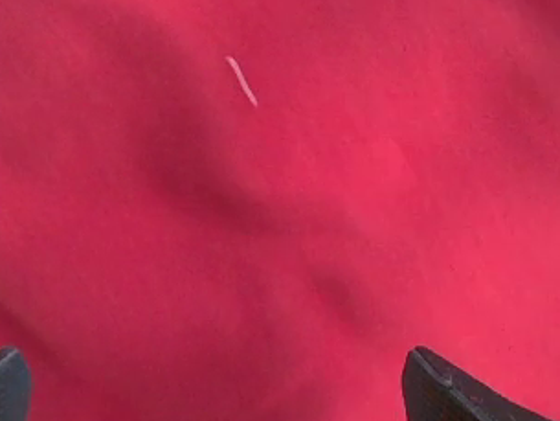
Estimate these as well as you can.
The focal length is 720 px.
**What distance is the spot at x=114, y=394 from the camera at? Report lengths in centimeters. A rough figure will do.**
18 cm.

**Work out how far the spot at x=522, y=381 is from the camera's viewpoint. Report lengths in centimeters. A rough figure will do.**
22 cm.

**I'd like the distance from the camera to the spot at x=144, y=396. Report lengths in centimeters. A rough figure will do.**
18 cm.

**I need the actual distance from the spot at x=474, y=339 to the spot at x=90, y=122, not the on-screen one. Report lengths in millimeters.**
128 mm.

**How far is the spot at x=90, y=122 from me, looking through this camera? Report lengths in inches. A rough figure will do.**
8 in.

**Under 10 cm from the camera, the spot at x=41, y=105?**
No.

